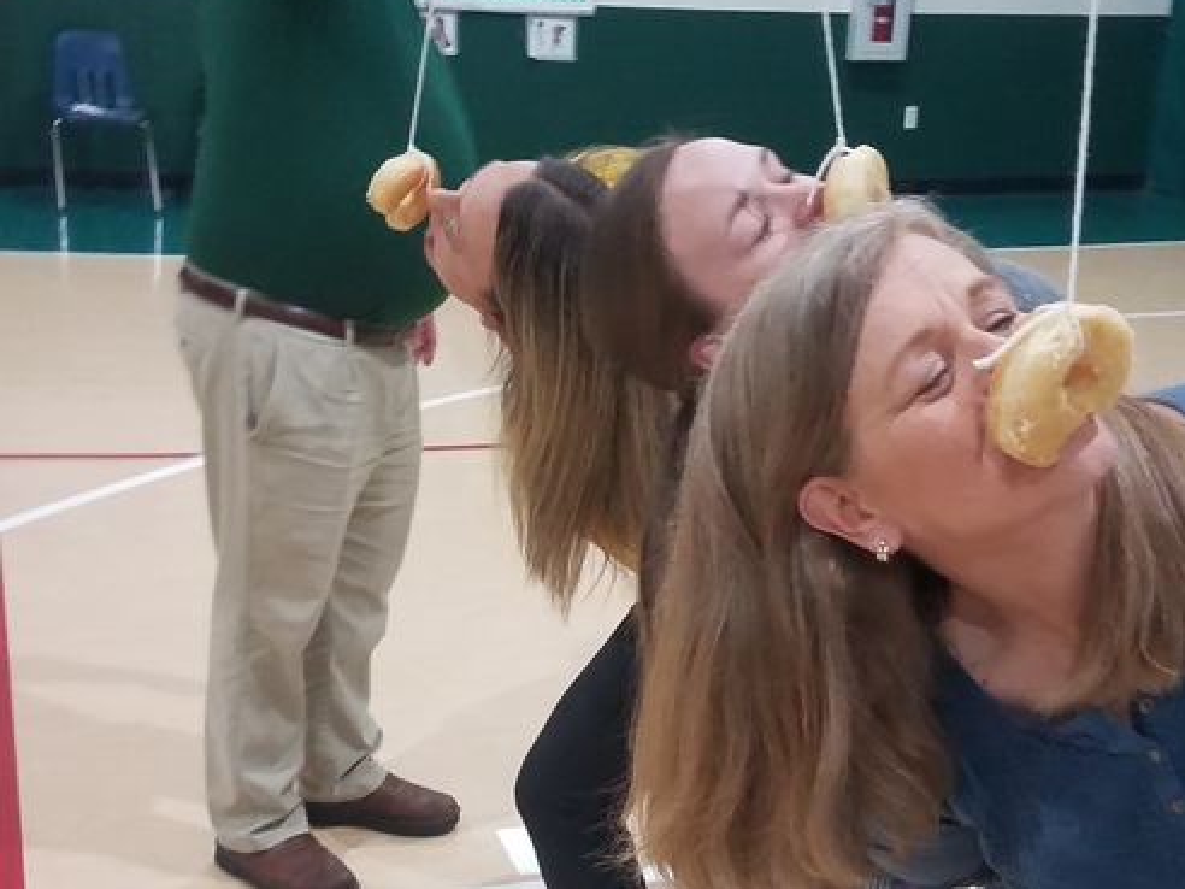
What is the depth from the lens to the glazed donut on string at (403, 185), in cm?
190.5
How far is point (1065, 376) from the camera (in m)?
1.04
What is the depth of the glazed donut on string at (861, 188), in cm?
148.4
